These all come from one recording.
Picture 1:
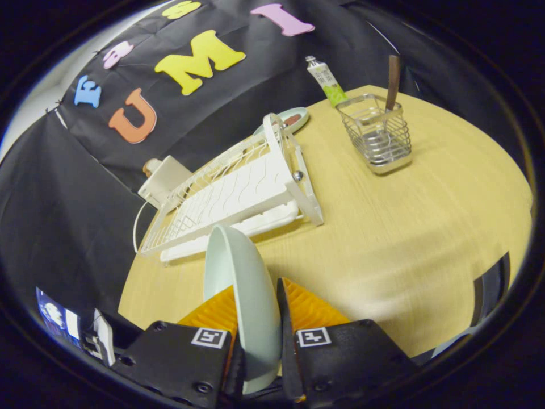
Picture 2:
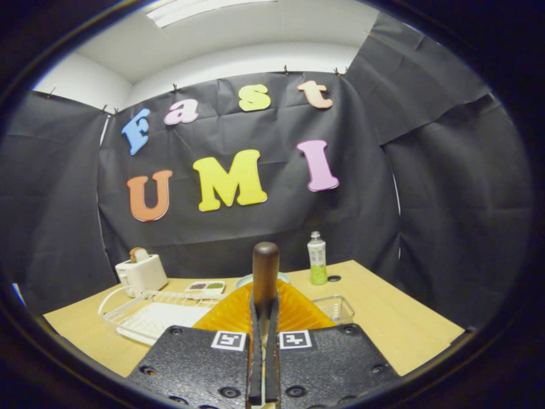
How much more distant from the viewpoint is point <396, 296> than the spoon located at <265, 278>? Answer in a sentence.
Along the optical axis, point <396, 296> is offset behind the spoon located at <265, 278> by 26.7 cm.

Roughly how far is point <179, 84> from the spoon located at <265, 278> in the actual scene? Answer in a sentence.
From point <179, 84> to the spoon located at <265, 278> it is 156.6 cm.

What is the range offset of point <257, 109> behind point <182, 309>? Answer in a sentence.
Taking point <182, 309> as the reference, point <257, 109> is farther away by 52.2 cm.

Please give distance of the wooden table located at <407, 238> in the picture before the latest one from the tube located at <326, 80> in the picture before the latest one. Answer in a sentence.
The actual distance between the wooden table located at <407, 238> in the picture before the latest one and the tube located at <326, 80> in the picture before the latest one is close to 49.7 cm.

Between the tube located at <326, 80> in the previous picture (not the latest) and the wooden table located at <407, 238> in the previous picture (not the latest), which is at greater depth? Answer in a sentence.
Of the tube located at <326, 80> in the previous picture (not the latest) and the wooden table located at <407, 238> in the previous picture (not the latest), the more remote from the camera is the tube.

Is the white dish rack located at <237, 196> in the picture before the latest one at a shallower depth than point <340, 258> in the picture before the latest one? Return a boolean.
false

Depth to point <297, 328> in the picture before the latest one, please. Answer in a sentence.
The range from the camera to point <297, 328> in the picture before the latest one is 7.2 cm.

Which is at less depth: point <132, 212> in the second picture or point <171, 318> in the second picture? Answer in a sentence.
Between point <132, 212> in the second picture and point <171, 318> in the second picture, the lens is nearest to point <171, 318> in the second picture.

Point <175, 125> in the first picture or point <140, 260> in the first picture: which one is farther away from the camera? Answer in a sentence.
Comparing point <175, 125> in the first picture with point <140, 260> in the first picture, the object at greater depth is point <175, 125> in the first picture.

